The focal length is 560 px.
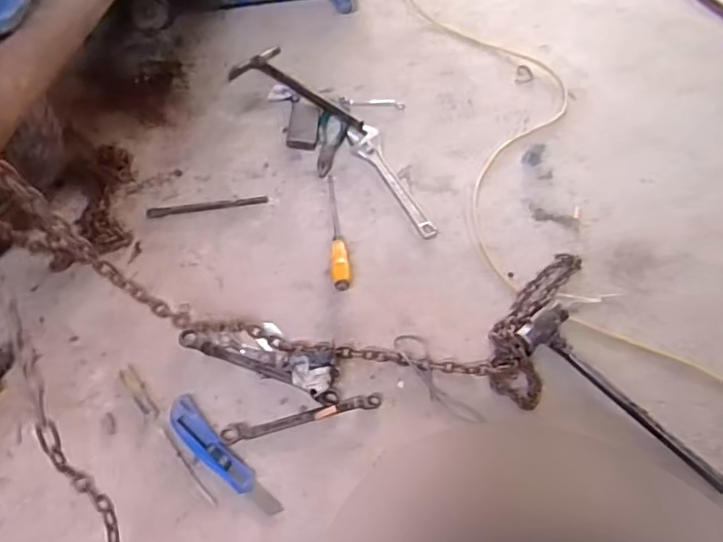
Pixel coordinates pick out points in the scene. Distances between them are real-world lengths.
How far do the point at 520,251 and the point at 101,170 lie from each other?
2.465 ft

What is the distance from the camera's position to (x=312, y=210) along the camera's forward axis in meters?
1.019

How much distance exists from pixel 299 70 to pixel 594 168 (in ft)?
2.126

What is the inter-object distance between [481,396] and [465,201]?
38.4 cm

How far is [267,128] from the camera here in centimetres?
111.3

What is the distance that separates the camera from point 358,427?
80.8 cm

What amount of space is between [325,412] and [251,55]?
82.4 centimetres

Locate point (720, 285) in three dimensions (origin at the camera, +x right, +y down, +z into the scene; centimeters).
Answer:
(70.7, 2.9, 110.3)

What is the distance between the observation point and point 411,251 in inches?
38.71

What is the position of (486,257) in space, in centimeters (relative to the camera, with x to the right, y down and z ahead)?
(22.6, -2.4, 100.8)

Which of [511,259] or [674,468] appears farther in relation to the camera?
[511,259]

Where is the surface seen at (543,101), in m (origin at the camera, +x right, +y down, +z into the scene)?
(0.408, -0.381, 1.258)

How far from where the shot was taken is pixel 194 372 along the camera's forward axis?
799 mm

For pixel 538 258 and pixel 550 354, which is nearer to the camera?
pixel 550 354

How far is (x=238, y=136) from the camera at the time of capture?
1.097 m

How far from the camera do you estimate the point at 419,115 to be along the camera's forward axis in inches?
46.88

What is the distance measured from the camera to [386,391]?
2.742ft

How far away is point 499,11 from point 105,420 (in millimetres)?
1340

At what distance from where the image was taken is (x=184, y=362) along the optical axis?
0.804m

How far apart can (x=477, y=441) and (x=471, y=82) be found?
82.1 centimetres

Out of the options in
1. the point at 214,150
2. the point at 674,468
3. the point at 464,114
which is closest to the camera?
the point at 674,468

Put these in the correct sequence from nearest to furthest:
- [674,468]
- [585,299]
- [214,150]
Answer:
[674,468] → [585,299] → [214,150]

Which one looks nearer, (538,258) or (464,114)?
(538,258)
